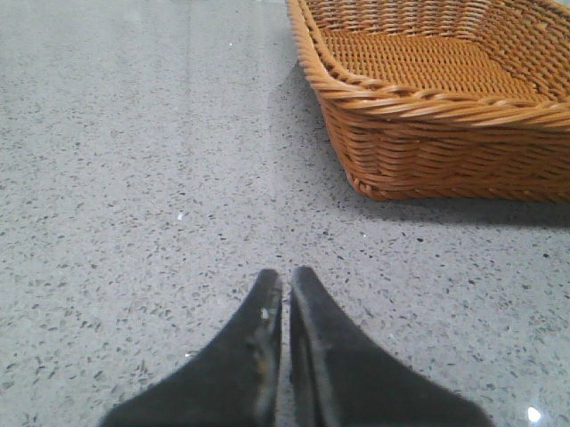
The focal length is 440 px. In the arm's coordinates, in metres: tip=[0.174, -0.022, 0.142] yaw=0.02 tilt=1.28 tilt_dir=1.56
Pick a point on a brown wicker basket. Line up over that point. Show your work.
Brown wicker basket: pixel (445, 133)
Going straight down, the gripper lands at: (268, 394)
Gap right in the picture: about 0.066 m
Gap up in the picture: about 0.088 m
Picture right, in the arm's axes = (cos(yaw), sin(yaw)) = (cos(0.02), sin(0.02)) = (1.000, 0.020)
Picture up, in the arm's axes = (-sin(yaw), cos(yaw)) = (-0.020, 1.000)
Move = gap right * picture right + gap up * picture up = 0.066 * (1.000, 0.020) + 0.088 * (-0.020, 1.000) = (0.064, 0.089) m
Goal = tip + move = (0.174, -0.022) + (0.064, 0.089) = (0.238, 0.067) m
Length of the move = sqrt(0.064^2 + 0.089^2) = 0.110 m
Lined up already (within 0.02 m)? 0.110 >= 0.02, so no
